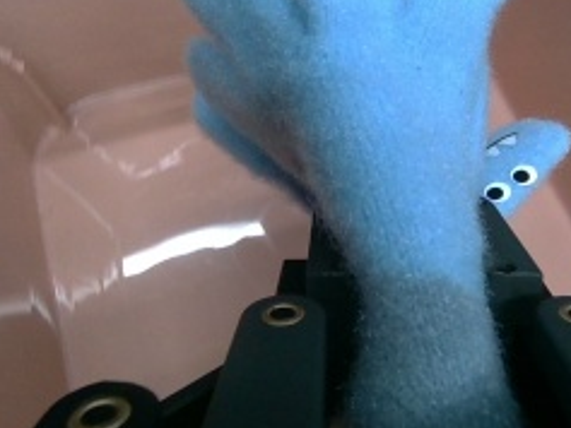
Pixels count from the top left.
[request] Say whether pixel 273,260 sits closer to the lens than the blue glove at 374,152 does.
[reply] no
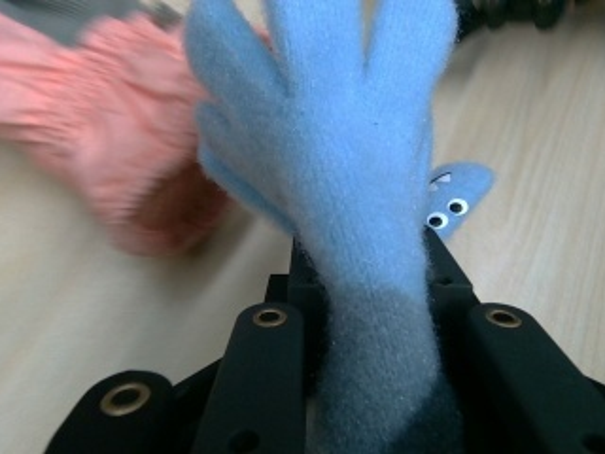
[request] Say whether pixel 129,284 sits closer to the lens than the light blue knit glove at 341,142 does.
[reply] no
